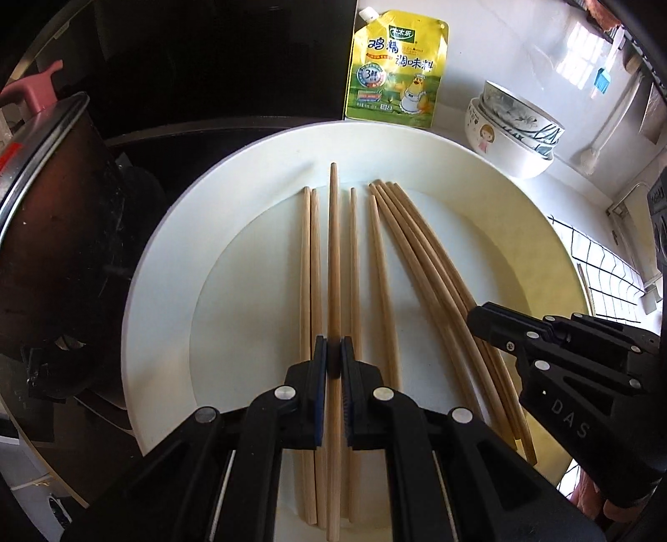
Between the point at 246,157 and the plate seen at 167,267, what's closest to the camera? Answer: plate seen at 167,267
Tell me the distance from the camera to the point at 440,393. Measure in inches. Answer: 5.5
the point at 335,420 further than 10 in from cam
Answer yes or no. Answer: no
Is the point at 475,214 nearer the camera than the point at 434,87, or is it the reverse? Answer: point at 475,214
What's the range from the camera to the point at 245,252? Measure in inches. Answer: 6.7
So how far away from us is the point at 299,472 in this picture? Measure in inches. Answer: 4.5
